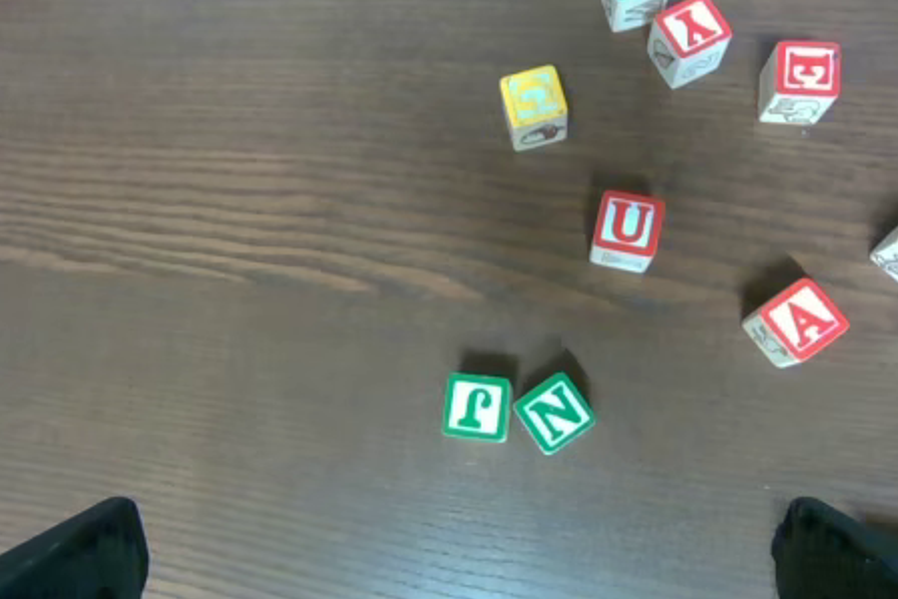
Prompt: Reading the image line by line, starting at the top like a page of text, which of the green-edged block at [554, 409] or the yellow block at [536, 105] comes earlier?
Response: the yellow block

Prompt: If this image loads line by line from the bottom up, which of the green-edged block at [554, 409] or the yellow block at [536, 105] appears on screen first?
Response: the green-edged block

